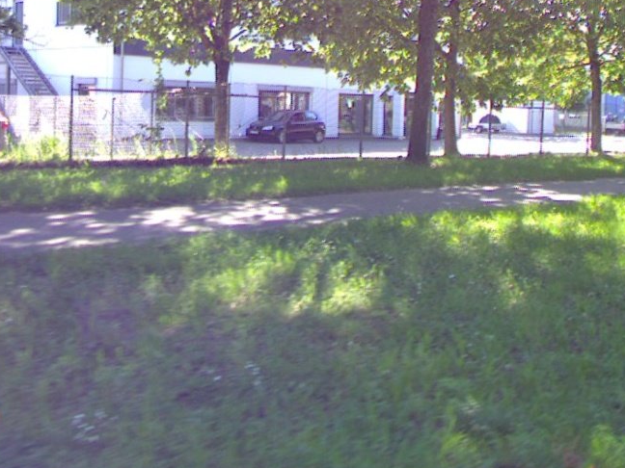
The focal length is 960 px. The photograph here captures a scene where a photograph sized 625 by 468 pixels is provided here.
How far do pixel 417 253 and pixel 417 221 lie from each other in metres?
2.50

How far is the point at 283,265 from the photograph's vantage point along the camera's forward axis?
8.30 m

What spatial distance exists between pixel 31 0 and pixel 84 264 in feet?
121

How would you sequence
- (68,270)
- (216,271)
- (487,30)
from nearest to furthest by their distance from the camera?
(68,270), (216,271), (487,30)

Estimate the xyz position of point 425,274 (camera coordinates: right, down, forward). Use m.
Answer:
(0.89, 0.31, 8.21)

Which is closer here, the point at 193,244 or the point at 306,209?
the point at 193,244

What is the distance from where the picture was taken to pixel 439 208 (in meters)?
13.3

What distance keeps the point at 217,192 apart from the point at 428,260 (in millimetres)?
5035

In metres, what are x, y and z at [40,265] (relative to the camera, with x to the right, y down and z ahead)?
(-2.13, 0.25, 7.36)

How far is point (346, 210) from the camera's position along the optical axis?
12.8 m

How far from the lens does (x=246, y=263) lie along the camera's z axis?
26.8 feet

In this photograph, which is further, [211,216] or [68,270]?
[211,216]

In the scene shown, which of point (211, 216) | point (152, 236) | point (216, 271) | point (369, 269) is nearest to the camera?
point (216, 271)

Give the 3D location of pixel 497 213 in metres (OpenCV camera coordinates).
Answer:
(2.22, -0.28, 12.55)

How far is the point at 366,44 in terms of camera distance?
30029 millimetres

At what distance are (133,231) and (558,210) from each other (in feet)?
19.5

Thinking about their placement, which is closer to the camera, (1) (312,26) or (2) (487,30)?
(1) (312,26)

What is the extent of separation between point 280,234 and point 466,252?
1753 mm

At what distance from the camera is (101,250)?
8.24 meters

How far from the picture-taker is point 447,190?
16.5 meters

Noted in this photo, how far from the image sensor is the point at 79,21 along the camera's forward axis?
844 inches

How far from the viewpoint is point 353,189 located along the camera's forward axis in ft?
51.1

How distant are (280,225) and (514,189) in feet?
25.3
